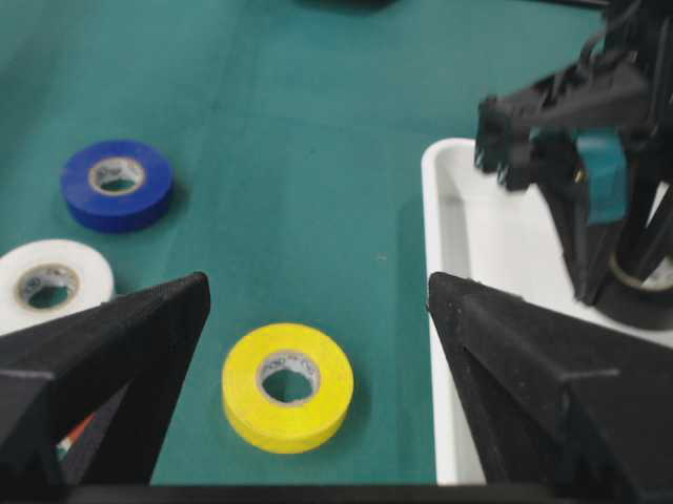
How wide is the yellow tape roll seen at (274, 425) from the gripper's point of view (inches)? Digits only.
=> 2.8
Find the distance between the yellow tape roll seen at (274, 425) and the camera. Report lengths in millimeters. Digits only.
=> 359
